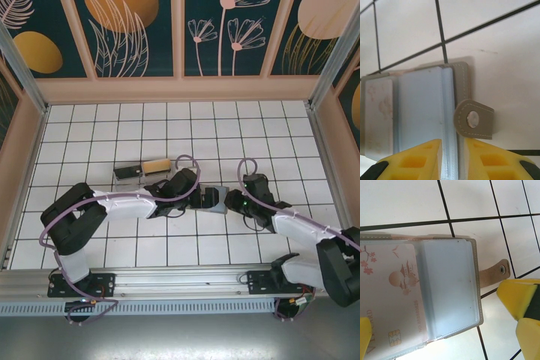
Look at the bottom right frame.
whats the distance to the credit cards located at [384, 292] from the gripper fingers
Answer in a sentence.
The gap is 0.055m.
